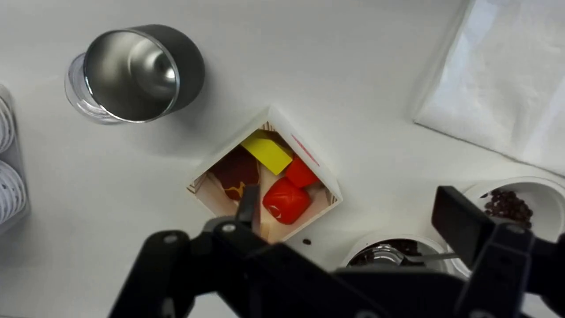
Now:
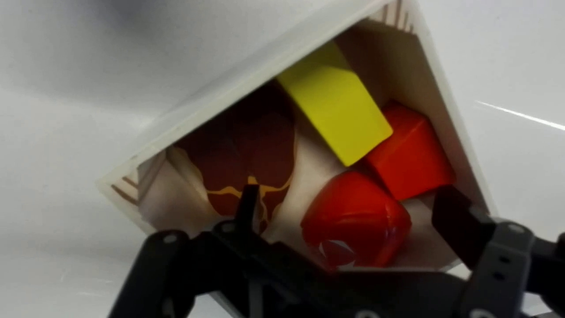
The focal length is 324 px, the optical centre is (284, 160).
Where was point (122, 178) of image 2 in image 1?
[189, 185]
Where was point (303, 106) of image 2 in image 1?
[253, 154]
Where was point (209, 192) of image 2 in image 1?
[224, 189]
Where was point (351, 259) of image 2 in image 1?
[279, 213]
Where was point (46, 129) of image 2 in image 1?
[162, 168]
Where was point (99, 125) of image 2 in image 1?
[181, 164]
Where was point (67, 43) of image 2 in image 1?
[168, 135]
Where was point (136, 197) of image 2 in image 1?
[194, 191]
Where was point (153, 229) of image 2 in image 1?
[202, 203]
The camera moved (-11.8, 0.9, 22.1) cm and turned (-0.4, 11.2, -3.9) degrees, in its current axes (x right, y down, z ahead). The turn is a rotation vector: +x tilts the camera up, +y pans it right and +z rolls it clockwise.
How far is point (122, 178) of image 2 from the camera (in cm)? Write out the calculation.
In image 1: (189, 185)
Lens distortion: small
Without the rotation = (189, 185) rotated by (0.4, -11.2, 3.9) degrees = (114, 175)
Shift in x = 114 - 122 = -8 px, too small to triangulate
Depth ≈ 11.8 cm
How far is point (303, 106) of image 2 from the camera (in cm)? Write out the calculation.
In image 1: (253, 154)
Lens distortion: small
Without the rotation = (253, 154) rotated by (0.4, -11.2, 3.9) degrees = (188, 147)
Shift in x = 188 - 303 = -115 px
Pixels from centre = 188 - 284 = -96 px
Depth = (focal length · move right - pixels from centre · move ahead) / shift = (324 · (-11.8) - (-96) · 22.1) / (-115) = (-3823.2 - (-2121.6)) / (-115) = -1701.6 / (-115) = 14.8 cm
